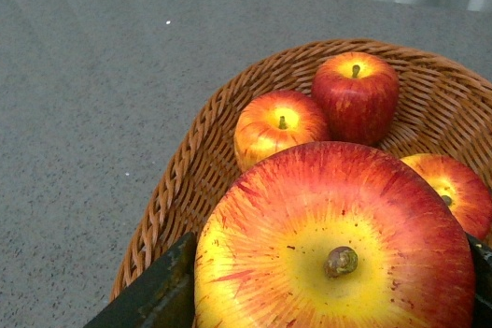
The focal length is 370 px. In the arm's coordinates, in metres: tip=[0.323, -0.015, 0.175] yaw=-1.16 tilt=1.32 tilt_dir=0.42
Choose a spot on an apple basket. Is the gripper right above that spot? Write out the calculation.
Apple basket: pixel (453, 113)
Going straight down, the gripper lands at: (319, 237)
Gap right in the image ~ 0.123 m
Gap up in the image ~ 0.181 m
Image right, in the arm's axes = (cos(yaw), sin(yaw)) = (cos(-1.16), sin(-1.16)) = (0.399, -0.917)
Image up, in the arm's axes = (-sin(yaw), cos(yaw)) = (0.917, 0.399)
Move = gap right * image right + gap up * image up = 0.123 * (0.399, -0.917) + 0.181 * (0.917, 0.399) = (0.215, -0.041) m
Goal = tip + move = (0.323, -0.015) + (0.215, -0.041) = (0.538, -0.056) m
Length of the move = sqrt(0.215**2 + (-0.041)**2) = 0.219 m
Lined up (within 0.02 m)? 0.219 >= 0.02, so no
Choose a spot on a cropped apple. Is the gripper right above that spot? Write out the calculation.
Cropped apple: pixel (464, 191)
Going straight down, the gripper lands at: (319, 237)
Gap right in the image ~ 0.091 m
Gap up in the image ~ 0.081 m
Image right, in the arm's axes = (cos(yaw), sin(yaw)) = (cos(-1.16), sin(-1.16)) = (0.399, -0.917)
Image up, in the arm's axes = (-sin(yaw), cos(yaw)) = (0.917, 0.399)
Move = gap right * image right + gap up * image up = 0.091 * (0.399, -0.917) + 0.081 * (0.917, 0.399) = (0.111, -0.051) m
Goal = tip + move = (0.323, -0.015) + (0.111, -0.051) = (0.434, -0.066) m
Length of the move = sqrt(0.111**2 + (-0.051)**2) = 0.122 m
Lined up (within 0.02 m)? 0.122 >= 0.02, so no
